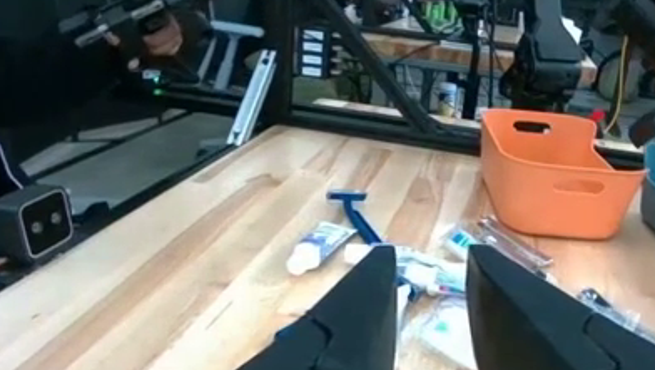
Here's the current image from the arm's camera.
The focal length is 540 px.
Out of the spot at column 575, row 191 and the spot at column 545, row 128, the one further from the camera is the spot at column 545, row 128.
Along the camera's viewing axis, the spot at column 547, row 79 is 661 millimeters out.
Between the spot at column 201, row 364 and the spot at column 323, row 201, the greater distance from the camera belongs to the spot at column 323, row 201.
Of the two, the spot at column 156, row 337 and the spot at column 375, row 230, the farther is the spot at column 375, row 230.
